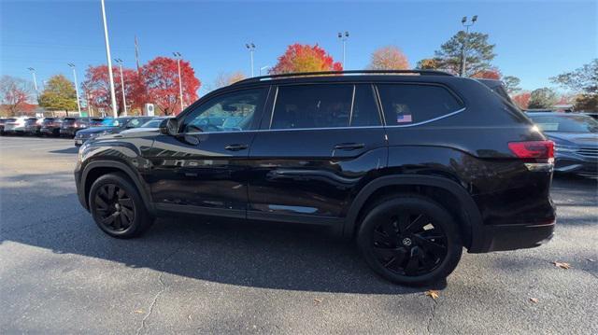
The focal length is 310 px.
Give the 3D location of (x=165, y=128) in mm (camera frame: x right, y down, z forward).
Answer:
(-1419, -418, 3322)

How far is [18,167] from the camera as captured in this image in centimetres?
906

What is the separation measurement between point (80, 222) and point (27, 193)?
2708 mm

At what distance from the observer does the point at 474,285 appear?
2.77m

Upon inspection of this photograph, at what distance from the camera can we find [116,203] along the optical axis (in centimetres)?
369

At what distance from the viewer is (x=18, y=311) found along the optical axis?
2.43 m

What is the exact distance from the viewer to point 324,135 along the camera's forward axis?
277 centimetres

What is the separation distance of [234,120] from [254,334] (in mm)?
1955

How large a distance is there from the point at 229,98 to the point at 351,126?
4.36ft

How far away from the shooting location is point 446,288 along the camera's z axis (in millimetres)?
2734

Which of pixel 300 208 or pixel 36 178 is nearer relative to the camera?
pixel 300 208

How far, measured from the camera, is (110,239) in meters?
3.74

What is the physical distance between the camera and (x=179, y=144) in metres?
3.23

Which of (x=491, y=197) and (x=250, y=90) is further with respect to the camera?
(x=250, y=90)

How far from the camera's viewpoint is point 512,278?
113 inches

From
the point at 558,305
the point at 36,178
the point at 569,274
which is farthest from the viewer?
the point at 36,178

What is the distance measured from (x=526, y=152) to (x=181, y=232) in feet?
12.2

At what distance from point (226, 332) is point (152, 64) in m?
49.2

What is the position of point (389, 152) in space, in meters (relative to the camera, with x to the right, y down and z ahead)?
(0.76, -0.13, 2.61)

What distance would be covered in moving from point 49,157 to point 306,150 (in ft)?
40.6

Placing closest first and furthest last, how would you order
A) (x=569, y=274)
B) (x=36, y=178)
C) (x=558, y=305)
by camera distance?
(x=558, y=305) → (x=569, y=274) → (x=36, y=178)

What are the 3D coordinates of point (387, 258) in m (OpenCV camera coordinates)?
(0.79, 0.82, 2.80)

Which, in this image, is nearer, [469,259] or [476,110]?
[476,110]
